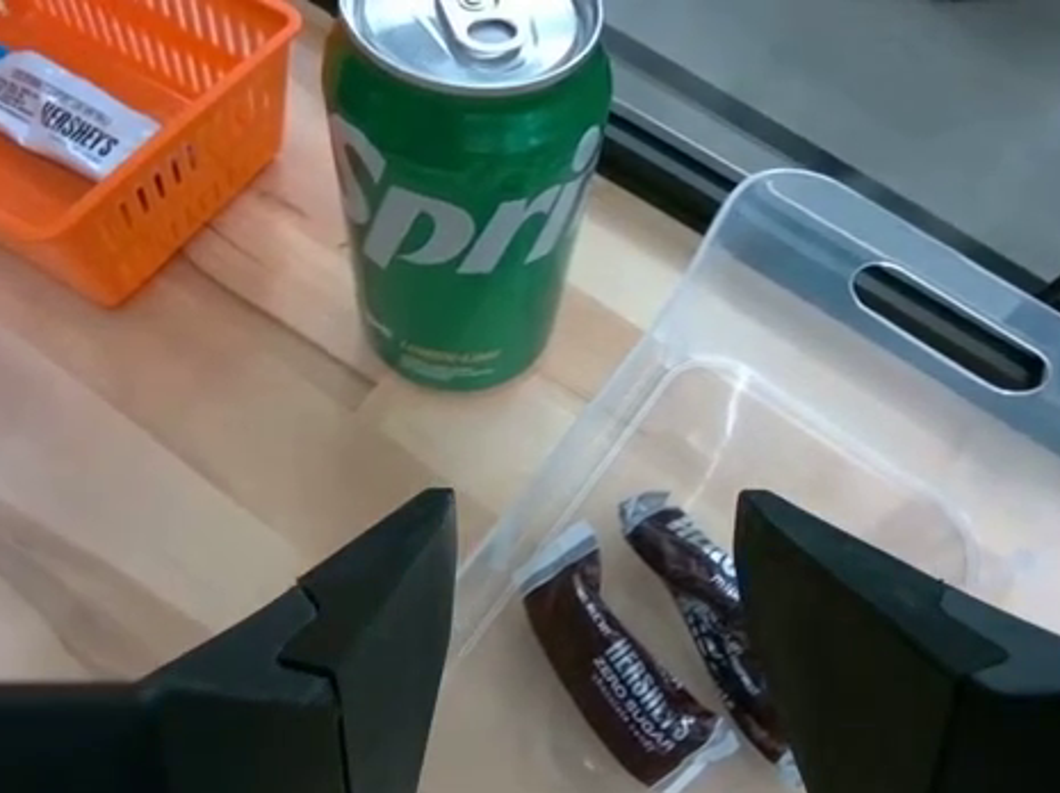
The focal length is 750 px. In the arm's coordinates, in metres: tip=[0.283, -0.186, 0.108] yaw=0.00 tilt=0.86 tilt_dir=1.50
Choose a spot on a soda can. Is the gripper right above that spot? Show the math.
Soda can: pixel (468, 80)
Where the gripper would land: (556, 654)
Offset right in the picture ≈ -0.026 m
Offset up in the picture ≈ 0.086 m
Picture right, in the arm's axes = (cos(yaw), sin(yaw)) = (cos(0.00), sin(0.00)) = (1.000, 0.000)
Picture up, in the arm's axes = (-sin(yaw), cos(yaw)) = (0.000, 1.000)
Move = offset right × picture right + offset up × picture up = -0.026 × (1.000, 0.000) + 0.086 × (0.000, 1.000) = (-0.026, 0.086) m
Goal = tip + move = (0.283, -0.186) + (-0.026, 0.086) = (0.257, -0.100) m
Length of the move = √((-0.026)² + 0.086²) = 0.090 m
Lined up (within 0.02 m)? 0.090 ≥ 0.02, so no
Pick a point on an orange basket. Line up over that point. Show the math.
Orange basket: pixel (185, 58)
Where the gripper would land: (556, 654)
Offset right in the picture ≈ -0.137 m
Offset up in the picture ≈ 0.206 m
Picture right, in the arm's axes = (cos(yaw), sin(yaw)) = (cos(0.00), sin(0.00)) = (1.000, 0.000)
Picture up, in the arm's axes = (-sin(yaw), cos(yaw)) = (0.000, 1.000)
Move = offset right × picture right + offset up × picture up = -0.137 × (1.000, 0.000) + 0.206 × (0.000, 1.000) = (-0.137, 0.206) m
Goal = tip + move = (0.283, -0.186) + (-0.137, 0.206) = (0.146, 0.020) m
Length of the move = √((-0.137)² + 0.206²) = 0.247 m
Lined up before moving (within 0.02 m)? 0.247 ≥ 0.02, so no
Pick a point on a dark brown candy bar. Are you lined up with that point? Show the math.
Dark brown candy bar: pixel (666, 737)
Where the gripper would land: (556, 654)
Offset right in the picture ≈ 0.027 m
Offset up in the picture ≈ -0.021 m
Picture right, in the arm's axes = (cos(yaw), sin(yaw)) = (cos(0.00), sin(0.00)) = (1.000, 0.000)
Picture up, in the arm's axes = (-sin(yaw), cos(yaw)) = (0.000, 1.000)
Move = offset right × picture right + offset up × picture up = 0.027 × (1.000, 0.000) + (-0.021) × (0.000, 1.000) = (0.027, -0.021) m
Goal = tip + move = (0.283, -0.186) + (0.027, -0.021) = (0.310, -0.207) m
Length of the move = √(0.027² + (-0.021)²) = 0.034 m
Lined up (within 0.02 m)? 0.034 ≥ 0.02, so no
